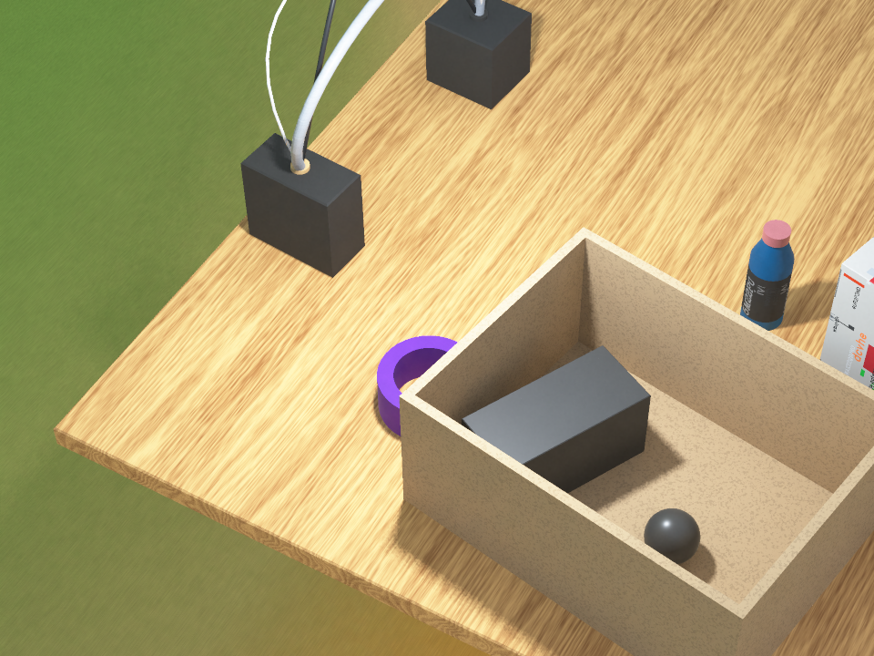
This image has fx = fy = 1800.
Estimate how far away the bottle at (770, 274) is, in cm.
192.6
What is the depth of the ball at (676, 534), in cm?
176.8
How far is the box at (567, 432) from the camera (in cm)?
194.1
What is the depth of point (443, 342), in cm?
197.2
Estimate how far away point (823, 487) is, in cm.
189.1
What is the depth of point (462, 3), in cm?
227.8
